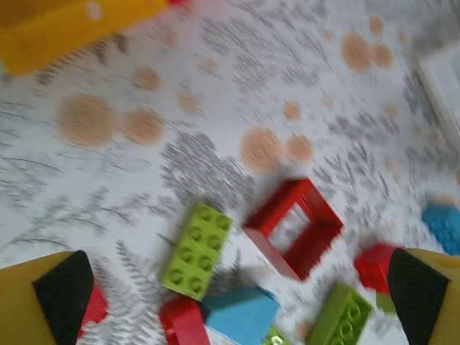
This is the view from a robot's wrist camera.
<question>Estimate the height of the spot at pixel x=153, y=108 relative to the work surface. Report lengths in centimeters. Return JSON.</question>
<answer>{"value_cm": 0.0}</answer>
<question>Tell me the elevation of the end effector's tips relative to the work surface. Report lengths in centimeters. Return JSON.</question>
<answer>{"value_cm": 16.5}</answer>
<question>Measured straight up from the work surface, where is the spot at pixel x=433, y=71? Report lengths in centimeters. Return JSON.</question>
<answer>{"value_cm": 3.3}</answer>
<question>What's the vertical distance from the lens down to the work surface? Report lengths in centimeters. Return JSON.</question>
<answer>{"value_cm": 25.4}</answer>
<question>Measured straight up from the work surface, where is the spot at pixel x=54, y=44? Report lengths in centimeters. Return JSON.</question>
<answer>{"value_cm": 3.2}</answer>
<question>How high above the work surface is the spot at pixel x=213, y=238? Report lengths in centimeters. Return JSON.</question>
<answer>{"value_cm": 2.0}</answer>
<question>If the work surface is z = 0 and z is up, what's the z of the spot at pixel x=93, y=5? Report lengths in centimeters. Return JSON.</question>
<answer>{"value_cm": 4.4}</answer>
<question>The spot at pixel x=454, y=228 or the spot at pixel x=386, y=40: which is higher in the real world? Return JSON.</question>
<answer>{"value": "spot at pixel x=454, y=228"}</answer>
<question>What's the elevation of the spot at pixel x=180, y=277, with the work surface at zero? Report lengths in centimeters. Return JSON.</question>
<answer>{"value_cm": 2.0}</answer>
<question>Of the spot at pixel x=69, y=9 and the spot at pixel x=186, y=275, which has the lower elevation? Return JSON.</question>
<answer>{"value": "spot at pixel x=186, y=275"}</answer>
